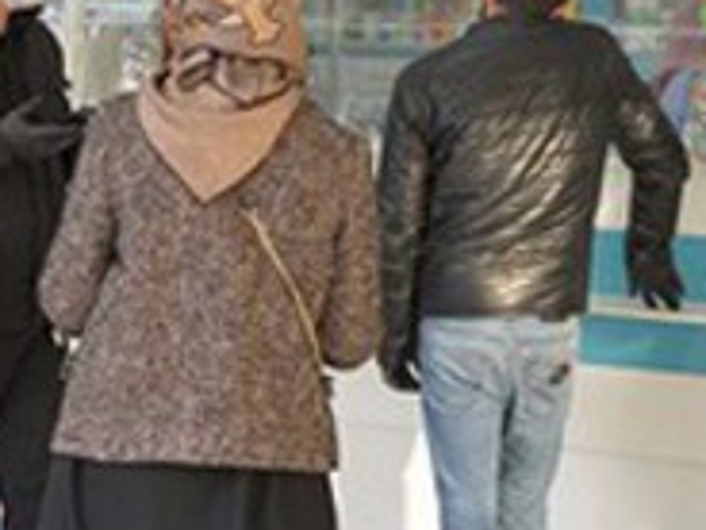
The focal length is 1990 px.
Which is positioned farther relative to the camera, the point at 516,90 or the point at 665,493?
the point at 665,493

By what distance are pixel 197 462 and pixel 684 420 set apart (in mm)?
2400

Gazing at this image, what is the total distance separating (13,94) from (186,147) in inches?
65.5

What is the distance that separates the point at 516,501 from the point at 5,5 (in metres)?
1.50

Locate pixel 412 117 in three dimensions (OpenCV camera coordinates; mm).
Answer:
(123, -304, 4092)

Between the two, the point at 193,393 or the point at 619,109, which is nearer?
the point at 193,393

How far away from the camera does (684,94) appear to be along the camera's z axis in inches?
199

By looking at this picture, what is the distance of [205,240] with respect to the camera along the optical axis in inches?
106

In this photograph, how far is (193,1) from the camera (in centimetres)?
267

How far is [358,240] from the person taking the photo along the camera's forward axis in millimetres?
2808

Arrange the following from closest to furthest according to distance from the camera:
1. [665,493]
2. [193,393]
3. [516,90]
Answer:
[193,393]
[516,90]
[665,493]

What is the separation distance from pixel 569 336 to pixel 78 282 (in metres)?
1.65

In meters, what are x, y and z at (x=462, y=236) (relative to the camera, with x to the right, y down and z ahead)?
(0.22, -0.06, 4.06)

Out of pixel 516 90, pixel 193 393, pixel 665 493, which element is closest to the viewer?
pixel 193 393

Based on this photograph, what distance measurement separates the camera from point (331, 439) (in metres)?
2.81

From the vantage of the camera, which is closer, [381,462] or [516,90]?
[516,90]

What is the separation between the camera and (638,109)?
4211 millimetres

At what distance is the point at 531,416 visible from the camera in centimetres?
416

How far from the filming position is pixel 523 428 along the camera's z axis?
4.16 meters

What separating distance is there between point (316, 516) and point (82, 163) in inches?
23.4

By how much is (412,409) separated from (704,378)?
30.3 inches

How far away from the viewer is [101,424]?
2718 millimetres

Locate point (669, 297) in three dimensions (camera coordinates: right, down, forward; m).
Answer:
(0.72, 0.07, 4.47)
